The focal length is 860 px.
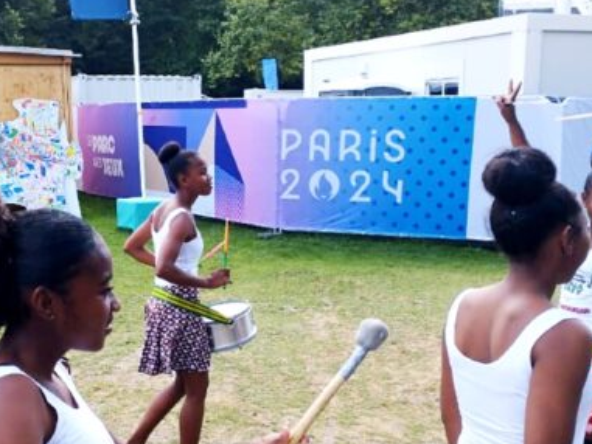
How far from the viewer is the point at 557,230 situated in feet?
7.56

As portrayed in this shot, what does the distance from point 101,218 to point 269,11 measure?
18357mm

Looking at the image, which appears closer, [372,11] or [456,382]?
[456,382]

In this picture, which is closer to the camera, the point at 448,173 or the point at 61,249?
the point at 61,249

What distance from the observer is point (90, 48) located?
38.1m

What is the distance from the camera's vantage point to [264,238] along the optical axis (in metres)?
12.9

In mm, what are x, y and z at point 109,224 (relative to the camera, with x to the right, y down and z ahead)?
(-3253, 34, 14764)

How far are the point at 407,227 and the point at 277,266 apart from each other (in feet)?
7.78

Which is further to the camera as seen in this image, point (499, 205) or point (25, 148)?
point (25, 148)

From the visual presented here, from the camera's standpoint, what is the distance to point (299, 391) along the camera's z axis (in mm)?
6406

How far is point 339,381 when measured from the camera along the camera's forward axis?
2.12 metres

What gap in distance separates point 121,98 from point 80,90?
120 cm

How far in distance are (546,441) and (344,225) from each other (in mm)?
10767

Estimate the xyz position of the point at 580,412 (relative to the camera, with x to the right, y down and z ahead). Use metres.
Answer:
(0.69, 0.46, 2.14)

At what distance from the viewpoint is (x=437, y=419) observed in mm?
5946

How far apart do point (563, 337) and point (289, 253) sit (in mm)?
9826

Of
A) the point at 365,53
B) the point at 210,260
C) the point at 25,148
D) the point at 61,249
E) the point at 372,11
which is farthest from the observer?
the point at 372,11

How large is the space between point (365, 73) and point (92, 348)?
17775 mm

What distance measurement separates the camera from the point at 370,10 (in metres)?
31.1

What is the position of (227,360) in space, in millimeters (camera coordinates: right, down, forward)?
(-574, 1173, 7158)

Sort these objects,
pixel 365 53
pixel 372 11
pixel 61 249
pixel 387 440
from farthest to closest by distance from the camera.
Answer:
1. pixel 372 11
2. pixel 365 53
3. pixel 387 440
4. pixel 61 249

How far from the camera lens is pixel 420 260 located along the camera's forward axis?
11622 millimetres

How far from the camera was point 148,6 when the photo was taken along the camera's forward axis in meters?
38.9
